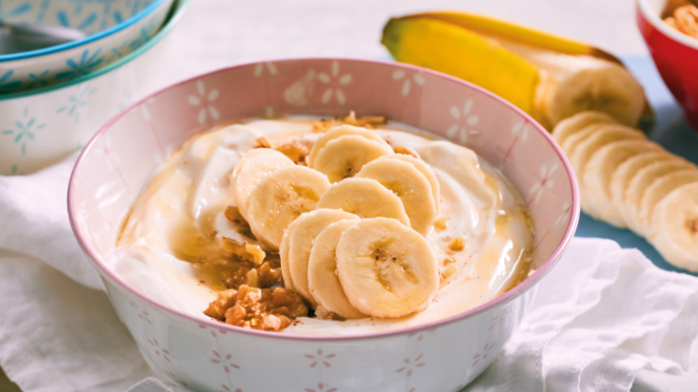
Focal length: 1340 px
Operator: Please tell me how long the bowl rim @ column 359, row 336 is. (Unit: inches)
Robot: about 5.3 inches
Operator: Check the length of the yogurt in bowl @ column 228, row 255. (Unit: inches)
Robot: about 4.9 inches
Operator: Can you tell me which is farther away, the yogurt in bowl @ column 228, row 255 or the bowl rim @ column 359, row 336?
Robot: the yogurt in bowl
